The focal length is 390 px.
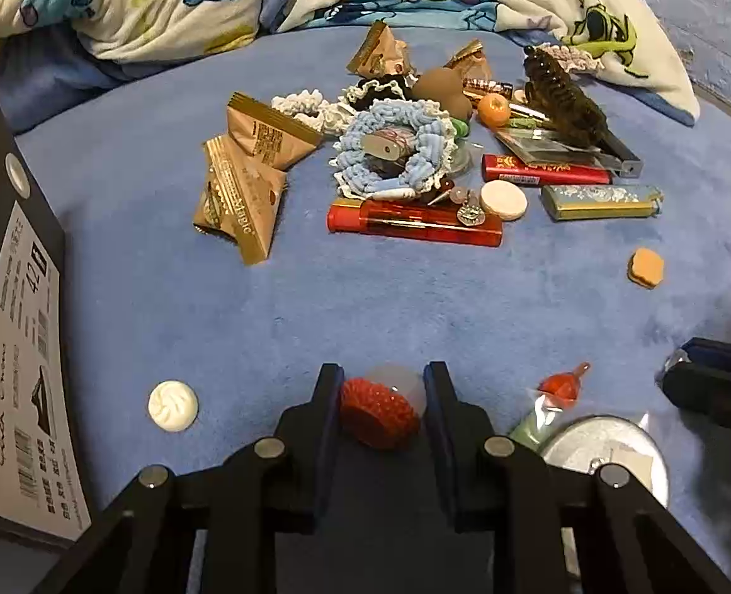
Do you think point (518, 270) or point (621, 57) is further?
point (621, 57)

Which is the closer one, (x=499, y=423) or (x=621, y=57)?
(x=499, y=423)

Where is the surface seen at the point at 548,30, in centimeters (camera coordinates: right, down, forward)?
(20.9, -30.5, 33.0)

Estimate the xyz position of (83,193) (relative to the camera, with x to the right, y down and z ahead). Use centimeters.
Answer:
(-21.2, -7.3, 22.5)

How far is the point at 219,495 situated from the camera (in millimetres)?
66

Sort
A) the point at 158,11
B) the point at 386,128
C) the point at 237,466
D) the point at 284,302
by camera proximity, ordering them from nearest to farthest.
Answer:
the point at 237,466, the point at 284,302, the point at 386,128, the point at 158,11

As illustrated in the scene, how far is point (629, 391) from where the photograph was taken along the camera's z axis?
0.119m

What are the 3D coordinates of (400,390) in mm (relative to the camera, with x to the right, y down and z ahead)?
(10, 29, 115)

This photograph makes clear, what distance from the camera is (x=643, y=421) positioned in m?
0.110

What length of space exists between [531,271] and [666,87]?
1.006 ft

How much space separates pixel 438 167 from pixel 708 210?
7.60 inches

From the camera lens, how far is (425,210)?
0.175 m

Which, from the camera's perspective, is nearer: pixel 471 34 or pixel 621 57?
pixel 621 57

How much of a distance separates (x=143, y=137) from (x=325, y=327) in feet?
0.832

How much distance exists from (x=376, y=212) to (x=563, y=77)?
19.0 centimetres

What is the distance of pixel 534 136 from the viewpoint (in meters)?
0.218

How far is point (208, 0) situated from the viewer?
0.342m

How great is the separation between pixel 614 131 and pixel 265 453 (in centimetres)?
31.0

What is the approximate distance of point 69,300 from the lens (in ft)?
0.529

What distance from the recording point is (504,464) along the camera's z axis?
0.073 m

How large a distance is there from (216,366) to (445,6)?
55.9 centimetres

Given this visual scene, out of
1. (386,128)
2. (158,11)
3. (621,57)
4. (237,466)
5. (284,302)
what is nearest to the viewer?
(237,466)

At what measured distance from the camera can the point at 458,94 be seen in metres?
0.220
